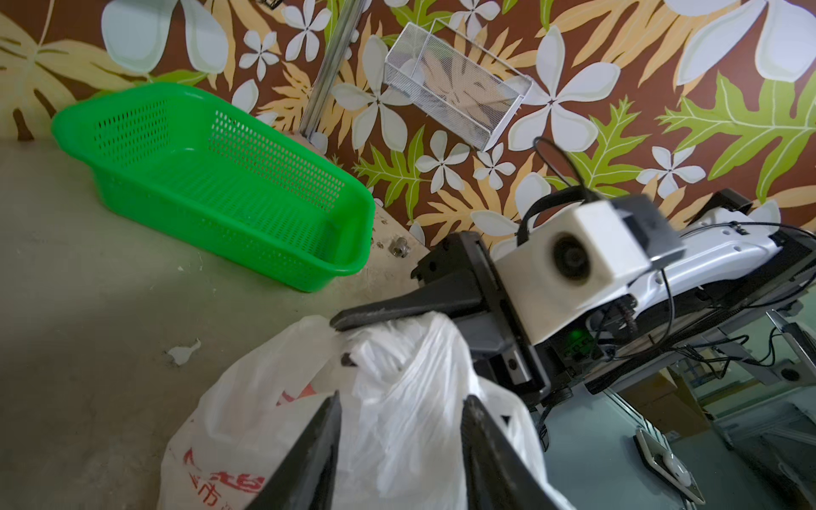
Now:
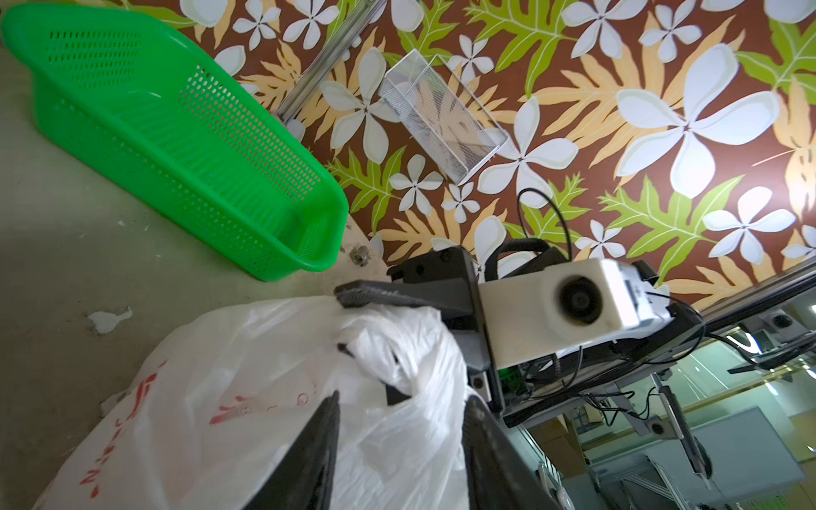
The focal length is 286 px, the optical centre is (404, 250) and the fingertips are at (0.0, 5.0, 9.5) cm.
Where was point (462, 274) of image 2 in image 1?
[464, 262]
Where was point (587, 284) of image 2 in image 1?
[573, 239]
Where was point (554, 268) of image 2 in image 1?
[540, 231]
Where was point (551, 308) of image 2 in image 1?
[547, 274]
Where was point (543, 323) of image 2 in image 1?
[546, 291]
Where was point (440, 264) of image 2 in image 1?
[445, 257]
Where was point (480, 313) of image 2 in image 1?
[496, 292]
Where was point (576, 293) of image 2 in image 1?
[567, 250]
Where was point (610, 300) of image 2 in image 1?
[595, 252]
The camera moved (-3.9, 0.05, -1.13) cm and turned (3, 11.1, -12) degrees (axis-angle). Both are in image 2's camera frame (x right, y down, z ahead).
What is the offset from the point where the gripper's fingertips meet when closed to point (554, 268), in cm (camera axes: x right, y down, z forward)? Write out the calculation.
Match in image 1: (540, 231)
Lens distortion: small
Corrected for the turn = (540, 231) rotated by (-3, -11.1, 12) degrees = (477, 268)
Parallax in x = 477 - 554 = -77 px
Pixels from centre = 477 - 404 = 73 px
Depth = (focal length · move right - pixels from centre · move ahead) / parallax = (286 · (-3.9) - 73 · (-1.13)) / (-77) = (-1115.4 - (-82.49)) / (-77) = -1032.91 / (-77) = 13.4 cm
Right of the camera = (x - centre x) · depth / focal length = (554 - 404) · 13.4 / 286 = 7.0 cm
Down from the camera = (y - centre y) · depth / focal length = (268 - 250) · 13.4 / 286 = 0.8 cm
From the fingertips = (right, down, depth) - fingertips = (7.0, 0.8, 13.4) - (0.0, 5.0, 9.5) = (7.0, -4.2, 3.9) cm
Would closing now pinch that exact spot? no
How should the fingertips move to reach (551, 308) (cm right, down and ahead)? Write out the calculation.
Match in image 1: (547, 274)
Lens distortion: small
Corrected for the turn = (547, 274) rotated by (-3, -11.1, 12) degrees = (475, 309)
Parallax in x = 475 - 551 = -76 px
Pixels from centre = 475 - 404 = 71 px
Depth = (focal length · move right - pixels from centre · move ahead) / parallax = (286 · (-3.9) - 71 · (-1.13)) / (-76) = (-1115.4 - (-80.23)) / (-76) = -1035.17 / (-76) = 13.6 cm
Right of the camera ≈ 6.9 cm
Down from the camera ≈ 2.6 cm
From the fingertips = (right, down, depth) - fingertips = (6.9, 2.6, 13.6) - (0.0, 5.0, 9.5) = (6.9, -2.4, 4.1) cm
Would closing now pinch that exact spot? no
